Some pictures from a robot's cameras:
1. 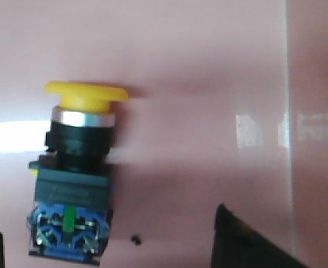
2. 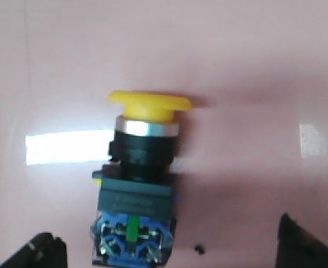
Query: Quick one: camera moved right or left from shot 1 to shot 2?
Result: Left
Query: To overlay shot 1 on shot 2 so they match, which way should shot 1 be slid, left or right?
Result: Right
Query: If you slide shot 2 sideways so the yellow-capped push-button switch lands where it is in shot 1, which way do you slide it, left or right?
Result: Left
